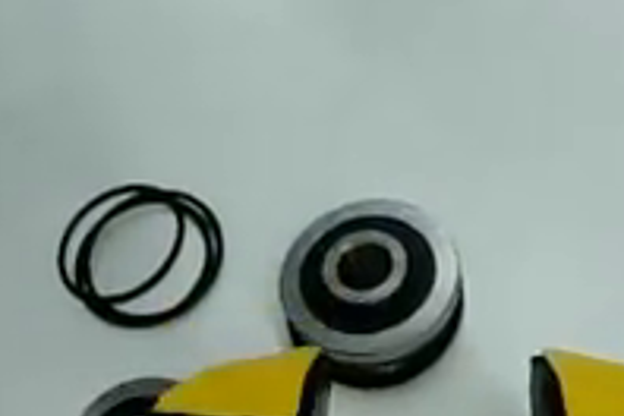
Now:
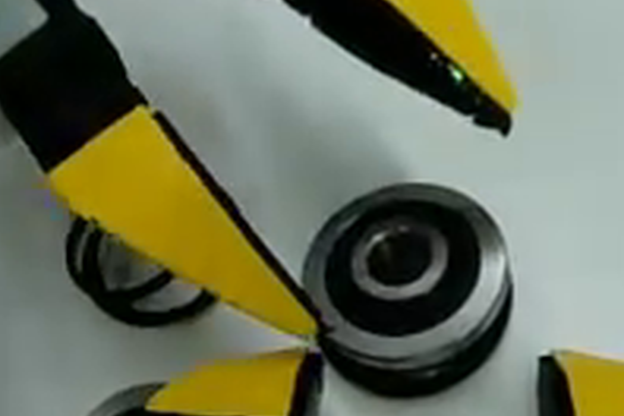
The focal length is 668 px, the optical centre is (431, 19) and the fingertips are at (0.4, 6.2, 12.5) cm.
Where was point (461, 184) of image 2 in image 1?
[418, 193]
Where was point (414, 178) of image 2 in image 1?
[377, 191]
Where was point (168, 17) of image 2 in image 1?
[139, 30]
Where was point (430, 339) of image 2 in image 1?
[392, 337]
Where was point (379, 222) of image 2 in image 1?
[347, 234]
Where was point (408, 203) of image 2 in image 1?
[372, 217]
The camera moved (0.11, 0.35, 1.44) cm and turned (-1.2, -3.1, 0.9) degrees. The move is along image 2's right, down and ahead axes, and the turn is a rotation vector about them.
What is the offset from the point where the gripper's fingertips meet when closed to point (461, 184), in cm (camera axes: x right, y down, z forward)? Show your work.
In image 1: (418, 193)
Lens distortion: small
Without the rotation = (418, 193) rotated by (1.2, 3.1, -0.9) degrees = (457, 178)
Disparity in y = 178 - 184 = -6 px, too small to triangulate
Depth: about 16.3 cm
Right of the camera = (x - centre x) * depth / focal length = (461 - 431) * 16.3 / 668 = 0.7 cm
Down from the camera = (y - centre y) * depth / focal length = (184 - 19) * 16.3 / 668 = 4.0 cm
Offset = (right, down, depth) - fingertips = (0.7, 4.0, 16.3) - (0.4, 6.2, 12.5) = (0.3, -2.2, 3.8) cm
Would the fingertips close on that exact spot? no
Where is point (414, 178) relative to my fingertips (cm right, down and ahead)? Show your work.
In image 1: (377, 191)
Lens distortion: small
Without the rotation = (377, 191) rotated by (1.2, 3.1, -0.9) degrees = (416, 176)
Disparity in x = 416 - 414 = 2 px, too small to triangulate
Depth: about 16.7 cm
Right of the camera = (x - centre x) * depth / focal length = (414 - 431) * 16.7 / 668 = -0.4 cm
Down from the camera = (y - centre y) * depth / focal length = (178 - 19) * 16.7 / 668 = 4.0 cm
Offset = (right, down, depth) - fingertips = (-0.4, 4.0, 16.7) - (0.4, 6.2, 12.5) = (-0.8, -2.2, 4.2) cm
Would the fingertips close on that exact spot? no
